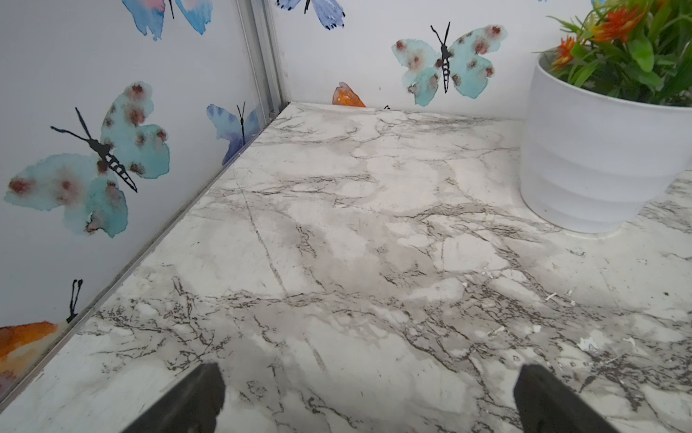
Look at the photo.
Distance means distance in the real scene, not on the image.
point x=256, y=430 / point x=114, y=72 distance: 31.8 centimeters
deeper object, point x=575, y=47 vs point x=435, y=88: point x=435, y=88
point x=575, y=47 ↔ point x=17, y=429 distance: 41.0 centimeters
closer to camera (point x=17, y=429 vs point x=114, y=72): point x=17, y=429
depth difference (point x=504, y=170 farther than point x=337, y=361): 12.6 centimeters
d(point x=504, y=170, point x=337, y=361): 25.7 centimeters
